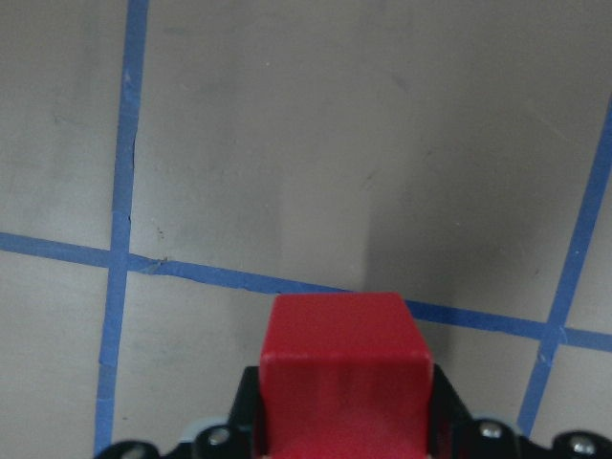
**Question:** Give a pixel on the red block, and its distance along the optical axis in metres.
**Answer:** <339, 367>, 0.130 m

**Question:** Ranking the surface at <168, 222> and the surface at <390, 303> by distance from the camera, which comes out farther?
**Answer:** When the surface at <168, 222> and the surface at <390, 303> are compared by camera distance, the farther is the surface at <168, 222>.

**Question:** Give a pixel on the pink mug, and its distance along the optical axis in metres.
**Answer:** I don't see the pink mug anywhere in the frame.

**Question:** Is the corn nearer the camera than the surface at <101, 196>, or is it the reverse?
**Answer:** I don't see the corn anywhere in the frame.

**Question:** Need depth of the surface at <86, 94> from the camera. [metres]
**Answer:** From the lens, the surface at <86, 94> is about 0.220 m away.

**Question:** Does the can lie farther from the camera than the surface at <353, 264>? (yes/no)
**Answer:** I can't spot any can.

